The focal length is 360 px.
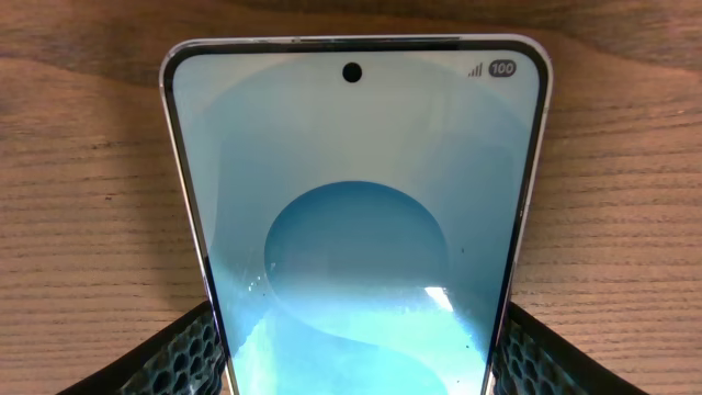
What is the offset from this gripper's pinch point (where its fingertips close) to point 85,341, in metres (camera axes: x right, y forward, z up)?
(-0.075, 0.004, -0.007)

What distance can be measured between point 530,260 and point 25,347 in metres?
0.14

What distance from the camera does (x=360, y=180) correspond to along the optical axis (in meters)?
0.07

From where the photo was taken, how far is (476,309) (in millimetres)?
85

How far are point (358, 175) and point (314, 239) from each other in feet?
0.06

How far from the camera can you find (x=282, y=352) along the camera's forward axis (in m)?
0.09

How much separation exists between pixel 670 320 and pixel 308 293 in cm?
9.8

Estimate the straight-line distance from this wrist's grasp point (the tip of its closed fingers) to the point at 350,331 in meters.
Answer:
0.006

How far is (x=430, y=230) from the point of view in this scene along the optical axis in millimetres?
77

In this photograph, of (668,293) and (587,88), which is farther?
(668,293)

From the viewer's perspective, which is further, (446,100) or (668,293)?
(668,293)

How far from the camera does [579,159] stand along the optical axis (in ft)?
0.25

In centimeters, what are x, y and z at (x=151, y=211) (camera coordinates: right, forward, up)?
(-4.7, 8.3, -0.3)

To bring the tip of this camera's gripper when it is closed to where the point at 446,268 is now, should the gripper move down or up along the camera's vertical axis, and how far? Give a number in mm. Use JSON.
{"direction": "up", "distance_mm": 18}

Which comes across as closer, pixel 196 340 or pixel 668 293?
pixel 196 340

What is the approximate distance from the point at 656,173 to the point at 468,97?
4.9 centimetres

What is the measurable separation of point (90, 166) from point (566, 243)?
111mm

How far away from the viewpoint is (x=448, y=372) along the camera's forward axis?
0.09 meters

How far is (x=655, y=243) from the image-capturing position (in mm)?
85

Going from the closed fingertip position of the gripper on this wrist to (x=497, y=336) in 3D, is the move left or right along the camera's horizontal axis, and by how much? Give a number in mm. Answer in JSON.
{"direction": "right", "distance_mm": 37}

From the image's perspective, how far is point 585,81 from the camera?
70 mm

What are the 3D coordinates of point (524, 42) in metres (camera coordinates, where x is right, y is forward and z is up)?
(0.032, 0.066, 0.029)

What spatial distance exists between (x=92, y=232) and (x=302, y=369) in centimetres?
6.3

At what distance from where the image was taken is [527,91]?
0.214 feet

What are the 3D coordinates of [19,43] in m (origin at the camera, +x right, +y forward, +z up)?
(-0.064, 0.068, 0.030)
